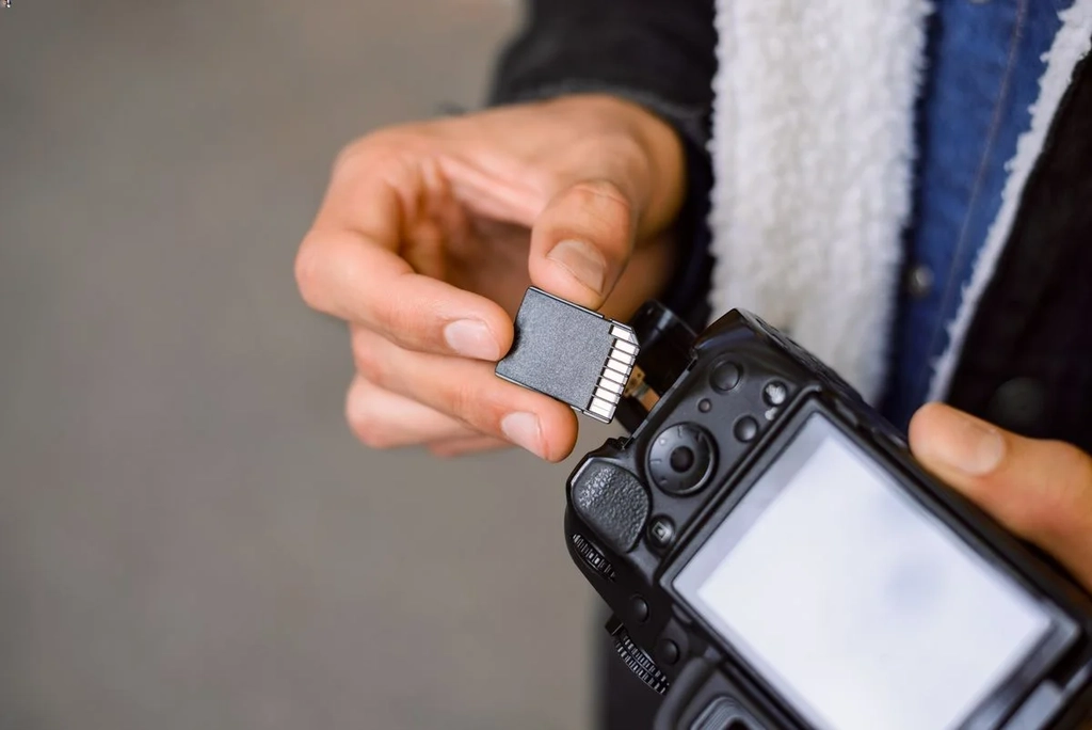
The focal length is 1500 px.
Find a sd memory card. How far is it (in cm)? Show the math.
Pixel: (571, 354)
Edge pixels: (515, 322), (625, 385)
Size in pixels = sqrt((625 - 515)^2 + (385 - 322)^2) = 127 px
True size ≈ 3.2 cm
Distance = focal length * true size / size in pixels = 1500 * 3.2 / 127 = 37.8 cm
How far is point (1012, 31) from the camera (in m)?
0.400
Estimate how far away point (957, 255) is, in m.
0.437
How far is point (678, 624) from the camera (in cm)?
36.8
